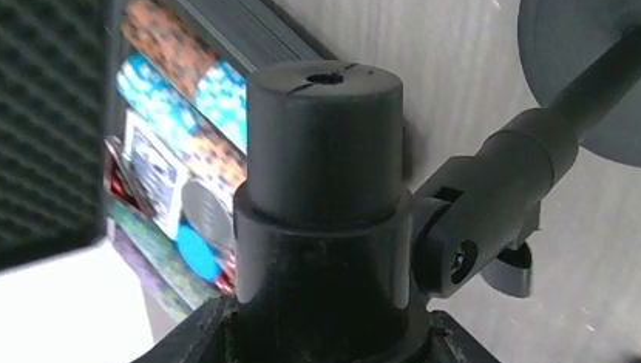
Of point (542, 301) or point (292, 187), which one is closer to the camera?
point (292, 187)

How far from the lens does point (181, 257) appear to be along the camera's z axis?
0.541 m

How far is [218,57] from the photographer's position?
1.287 feet

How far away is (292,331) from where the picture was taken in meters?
0.116

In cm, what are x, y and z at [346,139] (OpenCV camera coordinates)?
(0.4, -0.6, 10.6)

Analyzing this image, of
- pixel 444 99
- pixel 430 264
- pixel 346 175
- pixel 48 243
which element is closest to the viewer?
pixel 346 175

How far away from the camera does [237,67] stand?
0.385 metres

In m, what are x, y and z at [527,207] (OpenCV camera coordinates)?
(0.054, 0.007, 0.173)

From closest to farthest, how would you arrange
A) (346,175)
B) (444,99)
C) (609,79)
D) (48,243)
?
1. (346,175)
2. (609,79)
3. (444,99)
4. (48,243)

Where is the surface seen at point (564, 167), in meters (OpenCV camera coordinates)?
(0.069, -0.004, 0.186)

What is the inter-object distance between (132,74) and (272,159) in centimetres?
36.1

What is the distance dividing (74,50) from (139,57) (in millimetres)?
57

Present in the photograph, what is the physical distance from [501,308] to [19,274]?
50.6cm

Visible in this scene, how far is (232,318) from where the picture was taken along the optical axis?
0.420ft

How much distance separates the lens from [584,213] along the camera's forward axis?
338mm

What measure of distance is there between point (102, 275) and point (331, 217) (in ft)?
2.371

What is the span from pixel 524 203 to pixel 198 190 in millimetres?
327

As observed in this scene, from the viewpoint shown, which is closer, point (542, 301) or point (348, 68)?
point (348, 68)

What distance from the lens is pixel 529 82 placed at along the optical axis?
11.85 inches

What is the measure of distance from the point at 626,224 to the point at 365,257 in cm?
25.6

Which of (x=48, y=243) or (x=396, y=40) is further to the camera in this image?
(x=48, y=243)

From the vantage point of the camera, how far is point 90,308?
31.01 inches

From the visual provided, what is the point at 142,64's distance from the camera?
44.2 centimetres
